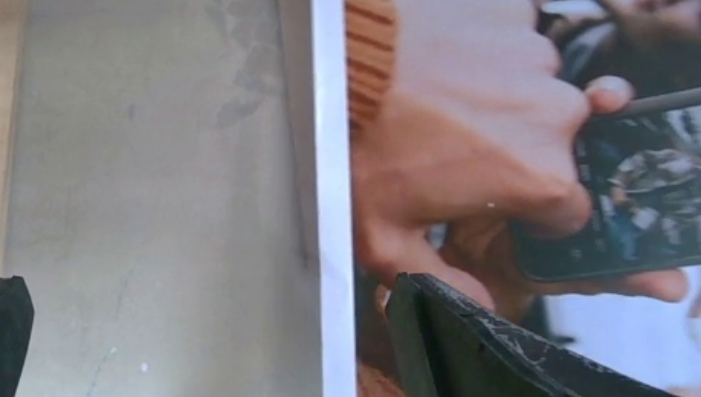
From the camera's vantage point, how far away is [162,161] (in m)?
0.348

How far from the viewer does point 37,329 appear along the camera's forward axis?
30.3 cm

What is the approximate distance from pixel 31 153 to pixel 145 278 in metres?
0.089

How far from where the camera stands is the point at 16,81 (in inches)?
11.40

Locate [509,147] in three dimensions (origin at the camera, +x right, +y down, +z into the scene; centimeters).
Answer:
(7.4, -2.5, 32.9)

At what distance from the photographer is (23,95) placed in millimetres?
300

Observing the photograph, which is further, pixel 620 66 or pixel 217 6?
pixel 217 6

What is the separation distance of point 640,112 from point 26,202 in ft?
0.959

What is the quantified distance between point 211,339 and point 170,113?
0.425 feet

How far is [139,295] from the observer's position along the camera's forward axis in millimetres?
339

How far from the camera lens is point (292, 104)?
406 mm

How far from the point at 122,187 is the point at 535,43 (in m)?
0.220

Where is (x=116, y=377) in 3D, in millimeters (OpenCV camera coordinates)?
(-122, 94, 330)

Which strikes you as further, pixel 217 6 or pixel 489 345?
pixel 217 6

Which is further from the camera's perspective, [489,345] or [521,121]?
[521,121]

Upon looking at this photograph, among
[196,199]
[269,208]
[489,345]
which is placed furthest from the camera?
[269,208]

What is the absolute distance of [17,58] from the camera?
0.952ft

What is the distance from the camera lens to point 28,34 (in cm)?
30.2

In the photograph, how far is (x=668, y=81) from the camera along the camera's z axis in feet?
1.055

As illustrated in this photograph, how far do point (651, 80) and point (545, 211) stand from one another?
0.076 meters

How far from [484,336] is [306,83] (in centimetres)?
32.2

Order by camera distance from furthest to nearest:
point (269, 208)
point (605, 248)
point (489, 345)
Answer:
point (269, 208) → point (605, 248) → point (489, 345)

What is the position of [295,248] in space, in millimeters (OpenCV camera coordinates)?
(-35, 30, 406)
